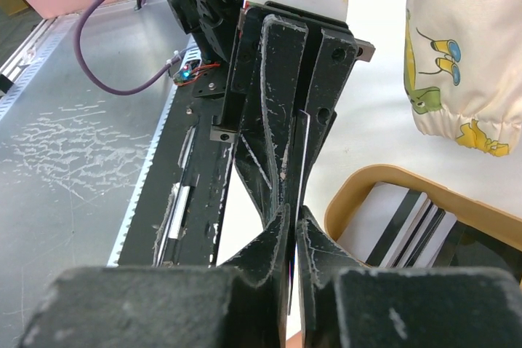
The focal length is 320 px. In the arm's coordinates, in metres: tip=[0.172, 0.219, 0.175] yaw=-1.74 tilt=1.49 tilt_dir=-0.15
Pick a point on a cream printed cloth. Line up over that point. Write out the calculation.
Cream printed cloth: pixel (500, 54)
Where the gripper would land: (328, 297)
Error right in the picture ≈ 0.111 m
Error up in the picture ≈ 0.073 m
Picture right, in the arm's axes = (cos(yaw), sin(yaw)) = (cos(-1.74), sin(-1.74)) = (-0.168, -0.986)
Picture up, in the arm's axes = (-sin(yaw), cos(yaw)) = (0.986, -0.168)
Move = error right * picture right + error up * picture up = 0.111 * (-0.168, -0.986) + 0.073 * (0.986, -0.168) = (0.053, -0.122) m
New position = tip + move = (0.172, 0.219) + (0.053, -0.122) = (0.225, 0.097) m
Distance to move = sqrt(0.053^2 + (-0.122)^2) = 0.133 m
Lined up to begin with (within 0.02 m)? 0.133 >= 0.02, so no
